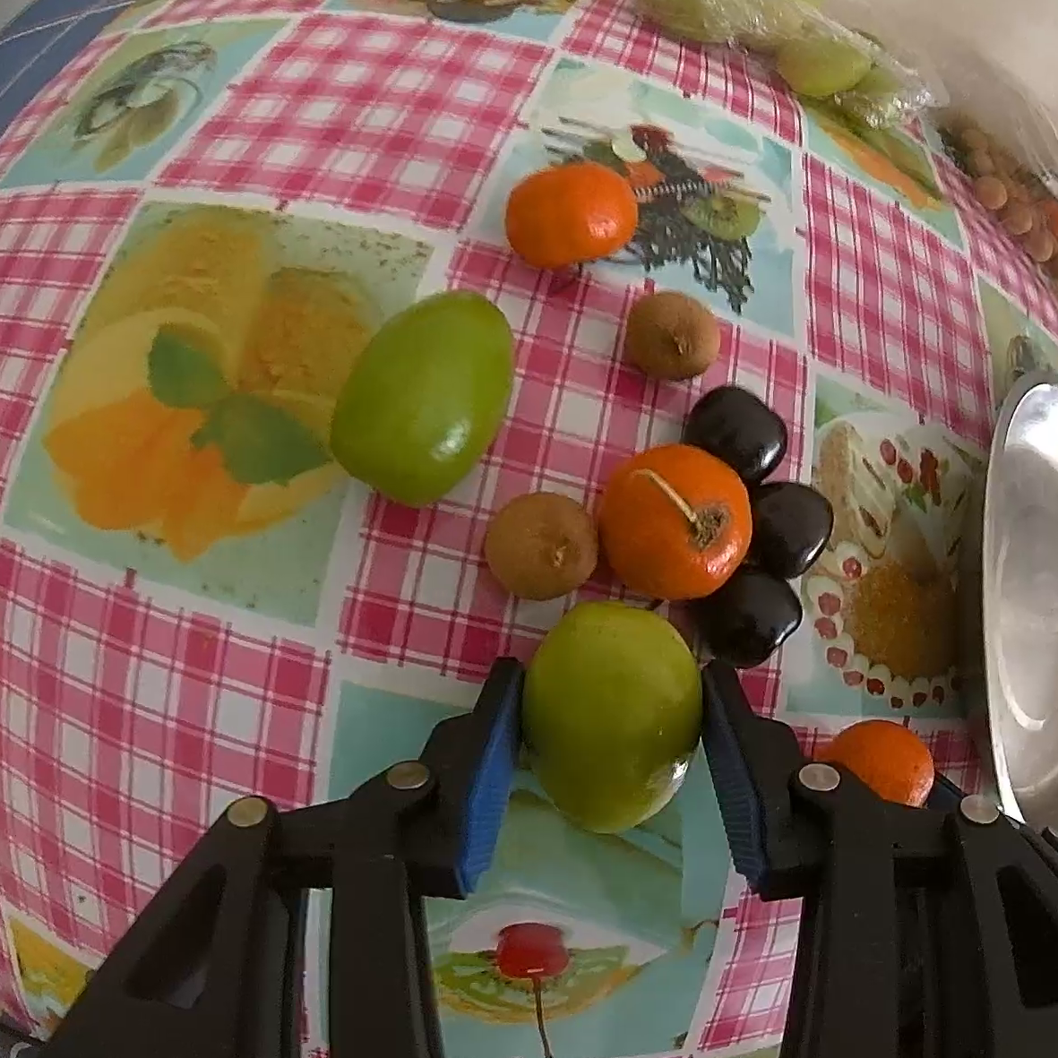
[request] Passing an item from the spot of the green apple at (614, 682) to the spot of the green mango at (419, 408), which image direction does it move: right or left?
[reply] left
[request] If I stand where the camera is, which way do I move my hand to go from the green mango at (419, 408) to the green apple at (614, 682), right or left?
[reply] right
